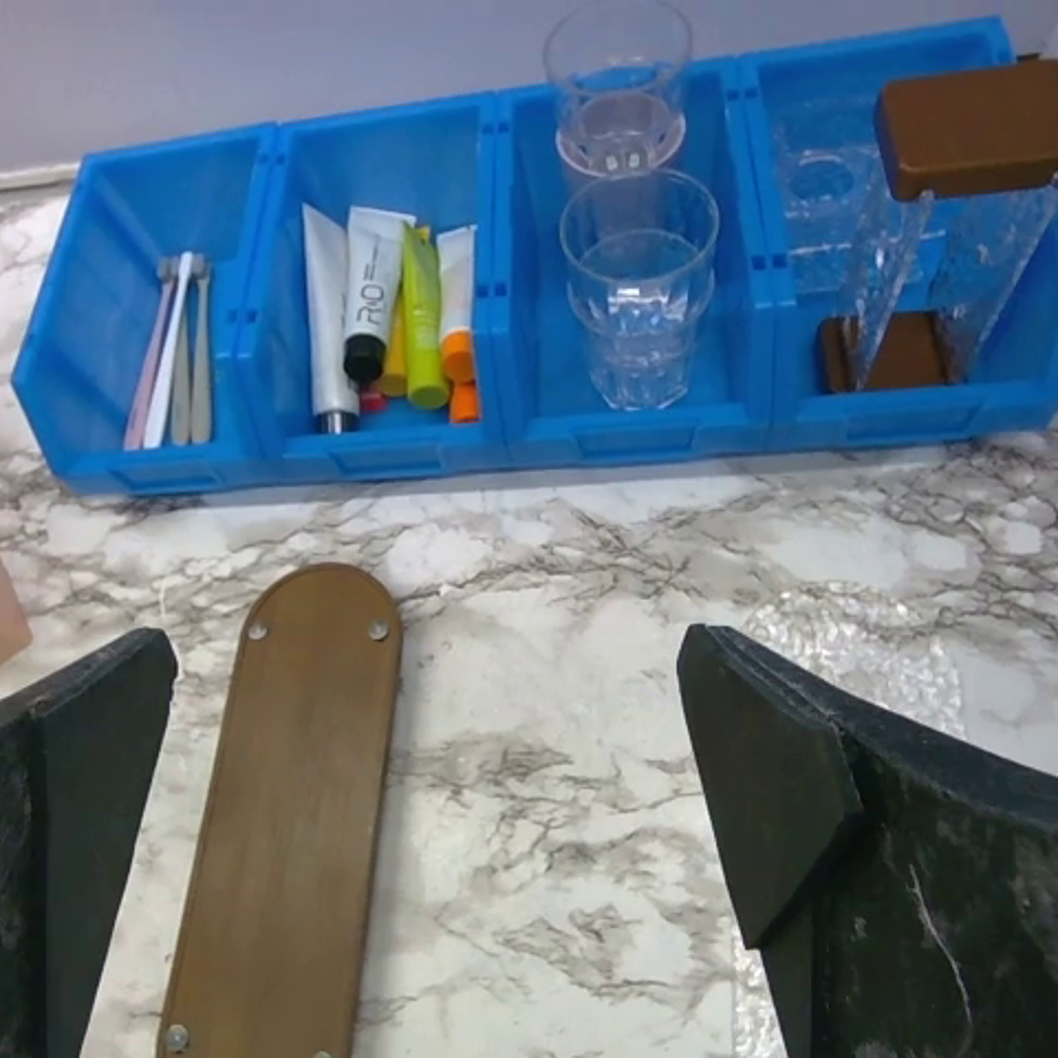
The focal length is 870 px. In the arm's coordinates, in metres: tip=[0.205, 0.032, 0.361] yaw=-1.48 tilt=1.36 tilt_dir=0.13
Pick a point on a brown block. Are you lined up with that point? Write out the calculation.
Brown block: pixel (1001, 126)
Where the gripper would land if lowered straight down: (584, 868)
Error right in the image ≈ 0.217 m
Error up in the image ≈ 0.270 m
Image right, in the arm's axes = (cos(yaw), sin(yaw)) = (cos(-1.48), sin(-1.48)) = (0.091, -0.996)
Image up, in the arm's axes = (-sin(yaw), cos(yaw)) = (0.996, 0.091)
Move = error right · image right + error up · image up = 0.217 · (0.091, -0.996) + 0.270 · (0.996, 0.091) = (0.289, -0.192) m
New position = tip + move = (0.205, 0.032) + (0.289, -0.192) = (0.494, -0.160) m
Distance to move = √(0.289² + (-0.192)²) = 0.347 m
Lined up (within 0.02 m)? 0.347 ≥ 0.02, so no
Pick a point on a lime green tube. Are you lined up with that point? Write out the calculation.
Lime green tube: pixel (428, 391)
Where the gripper would land if lowered straight down: (584, 868)
Error right in the image ≈ -0.075 m
Error up in the image ≈ 0.288 m
Image right, in the arm's axes = (cos(yaw), sin(yaw)) = (cos(-1.48), sin(-1.48)) = (0.091, -0.996)
Image up, in the arm's axes = (-sin(yaw), cos(yaw)) = (0.996, 0.091)
Move = error right · image right + error up · image up = -0.075 · (0.091, -0.996) + 0.288 · (0.996, 0.091) = (0.280, 0.101) m
New position = tip + move = (0.205, 0.032) + (0.280, 0.101) = (0.485, 0.133) m
Distance to move = √(0.280² + 0.101²) = 0.298 m
Lined up (within 0.02 m)? 0.298 ≥ 0.02, so no
